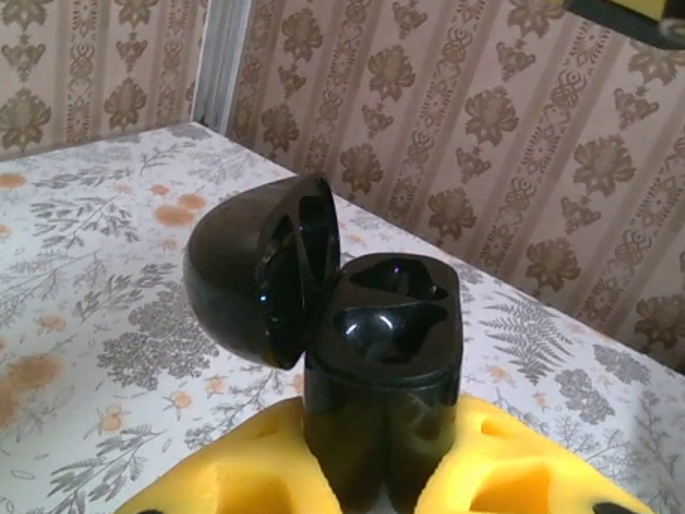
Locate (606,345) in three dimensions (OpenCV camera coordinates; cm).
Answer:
(28.5, 9.5, 62.2)

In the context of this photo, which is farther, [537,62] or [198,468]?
[537,62]

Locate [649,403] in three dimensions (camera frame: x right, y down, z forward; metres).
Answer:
(0.296, 0.141, 0.554)

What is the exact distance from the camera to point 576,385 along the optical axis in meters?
0.548

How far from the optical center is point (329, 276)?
0.319ft

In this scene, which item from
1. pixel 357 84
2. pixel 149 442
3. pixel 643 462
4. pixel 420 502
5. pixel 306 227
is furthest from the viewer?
pixel 357 84

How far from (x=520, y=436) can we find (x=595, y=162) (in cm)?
63.7

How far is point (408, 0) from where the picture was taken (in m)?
0.688

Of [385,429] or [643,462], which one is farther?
[643,462]

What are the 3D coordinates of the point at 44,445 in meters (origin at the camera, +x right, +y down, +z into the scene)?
(-0.176, 0.111, 0.356)

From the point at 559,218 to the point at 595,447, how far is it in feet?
0.955

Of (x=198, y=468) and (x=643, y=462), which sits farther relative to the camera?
(x=643, y=462)

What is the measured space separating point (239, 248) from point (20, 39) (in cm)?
65.6

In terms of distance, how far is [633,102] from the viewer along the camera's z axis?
0.603 metres

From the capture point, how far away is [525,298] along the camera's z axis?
66.0cm

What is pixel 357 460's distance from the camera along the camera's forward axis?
2.89 inches

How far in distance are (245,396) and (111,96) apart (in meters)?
0.482

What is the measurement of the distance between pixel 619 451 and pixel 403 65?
1.614 ft

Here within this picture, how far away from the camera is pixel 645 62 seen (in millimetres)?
583

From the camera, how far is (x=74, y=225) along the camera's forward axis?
0.548 metres

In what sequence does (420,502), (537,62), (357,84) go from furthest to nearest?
1. (357,84)
2. (537,62)
3. (420,502)

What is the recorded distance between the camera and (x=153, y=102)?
0.800 meters

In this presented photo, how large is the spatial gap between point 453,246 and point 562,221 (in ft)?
0.481
